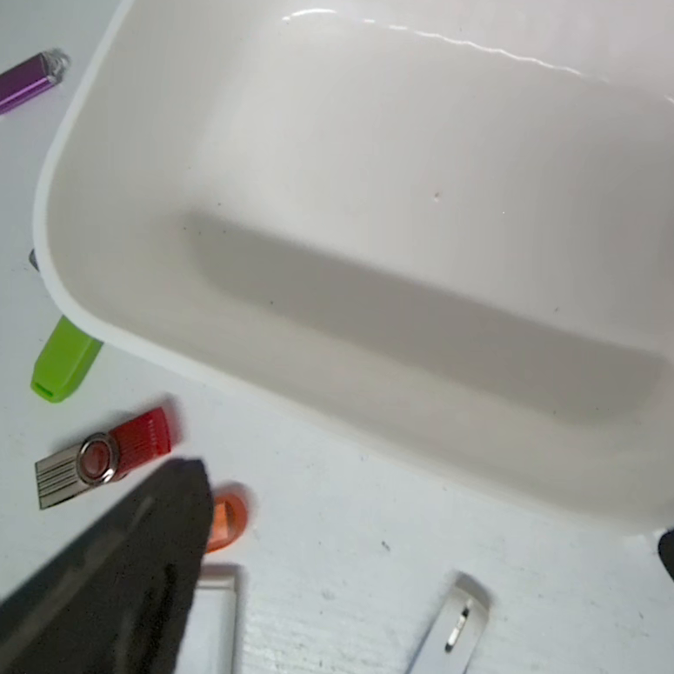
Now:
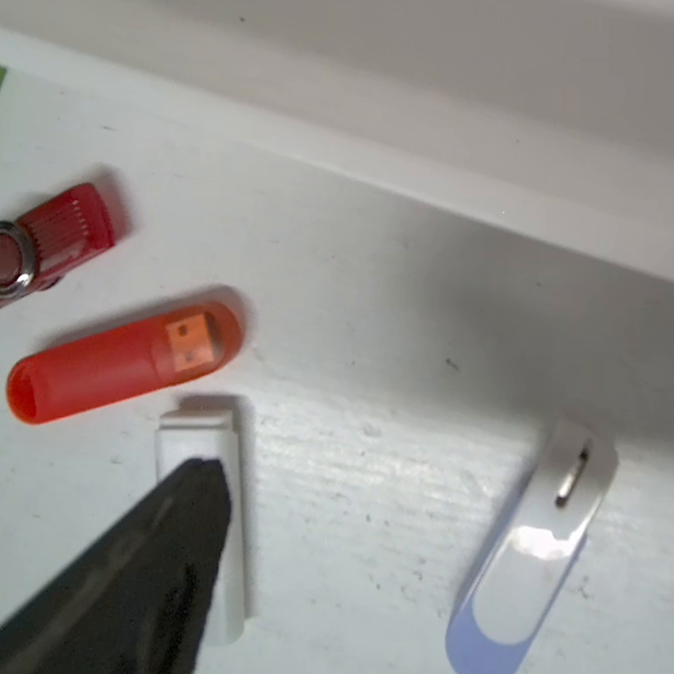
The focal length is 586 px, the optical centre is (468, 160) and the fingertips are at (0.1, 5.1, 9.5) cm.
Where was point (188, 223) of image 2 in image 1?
[220, 437]
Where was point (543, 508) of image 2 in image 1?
[437, 653]
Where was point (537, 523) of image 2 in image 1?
[433, 664]
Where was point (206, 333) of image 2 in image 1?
[224, 517]
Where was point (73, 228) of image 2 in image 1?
[146, 438]
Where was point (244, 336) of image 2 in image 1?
[248, 520]
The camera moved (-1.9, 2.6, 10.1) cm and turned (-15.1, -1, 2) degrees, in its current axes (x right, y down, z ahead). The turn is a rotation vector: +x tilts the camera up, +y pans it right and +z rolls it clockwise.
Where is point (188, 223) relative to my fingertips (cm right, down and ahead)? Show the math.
Same point in image 1: (220, 437)
Lens distortion: small
Without the rotation = (220, 437) rotated by (15.1, 1, -2) degrees = (258, 272)
Parallax in x = 258 - 188 = 70 px
Pixels from centre = 258 - 468 = -210 px
Depth = (focal length × move right - pixels from centre × move ahead) / parallax = (586 × (-1.9) - (-210) × 10.1) / 70 = (-1113.4 - (-2121)) / 70 = 1007.6 / 70 = 14.4 cm
Right of the camera = (x - centre x) × depth / focal length = (188 - 468) × 14.4 / 586 = -6.9 cm
Down from the camera = (y - centre y) × depth / focal length = (223 - 160) × 14.4 / 586 = 1.5 cm
From the fingertips = (right, down, depth) - fingertips = (-6.9, 1.5, 14.4) - (0.1, 5.1, 9.5) = (-7.0, -3.6, 4.9) cm
Between the fingers? no
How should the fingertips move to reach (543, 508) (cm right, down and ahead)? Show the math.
Same point in image 1: (437, 653)
Lens distortion: small
Without the rotation = (437, 653) rotated by (15.1, 1, -2) degrees = (463, 433)
Parallax in x = 463 - 543 = -80 px
Pixels from centre = 463 - 468 = -5 px
Depth = (focal length × move right - pixels from centre × move ahead) / parallax = (586 × (-1.9) - (-5) × 10.1) / (-80) = (-1113.4 - (-50.5)) / (-80) = -1062.9 / (-80) = 13.3 cm
Right of the camera ≈ 1.7 cm
Down from the camera ≈ 7.4 cm
From the fingertips = (right, down, depth) - fingertips = (1.7, 7.4, 13.3) - (0.1, 5.1, 9.5) = (1.6, 2.3, 3.8) cm
Between the fingers? no
